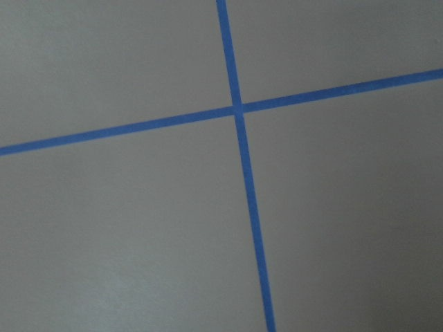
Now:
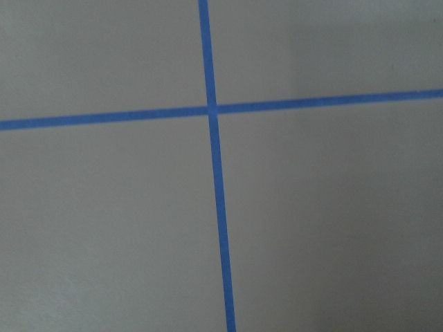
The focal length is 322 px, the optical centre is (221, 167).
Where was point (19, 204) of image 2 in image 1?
[69, 208]
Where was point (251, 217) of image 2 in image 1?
[284, 213]
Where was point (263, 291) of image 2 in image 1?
[300, 286]
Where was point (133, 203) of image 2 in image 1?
[169, 204]
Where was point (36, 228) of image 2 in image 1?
[85, 229]
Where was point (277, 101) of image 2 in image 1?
[304, 94]
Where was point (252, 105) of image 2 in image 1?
[278, 100]
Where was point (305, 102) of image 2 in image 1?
[335, 92]
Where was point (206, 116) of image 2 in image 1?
[232, 116]
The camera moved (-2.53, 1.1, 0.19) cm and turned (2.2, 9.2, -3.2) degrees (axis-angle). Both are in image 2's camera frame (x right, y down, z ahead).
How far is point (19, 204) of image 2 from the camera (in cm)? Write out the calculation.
Same point in image 1: (69, 208)
Lens distortion: small
With the camera's turn undone = (69, 208) rotated by (-2.2, -9.2, 3.2) degrees = (-4, 214)
Shift in x = -4 - 19 = -23 px
Pixels from centre = -4 - 221 = -225 px
Depth = (focal length * move right - pixels from centre * move ahead) / shift = (322 * (-2.53) - (-225) * 0.19) / (-23) = (-814.66 - (-42.75)) / (-23) = -771.91 / (-23) = 33.6 cm
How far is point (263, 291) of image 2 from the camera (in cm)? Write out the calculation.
Same point in image 1: (300, 286)
Lens distortion: small
With the camera's turn undone = (300, 286) rotated by (-2.2, -9.2, 3.2) degrees = (241, 300)
Shift in x = 241 - 263 = -22 px
Pixels from centre = 241 - 221 = 20 px
Depth = (focal length * move right - pixels from centre * move ahead) / shift = (322 * (-2.53) - 20 * 0.19) / (-22) = (-814.66 - 3.8) / (-22) = -818.46 / (-22) = 37.2 cm
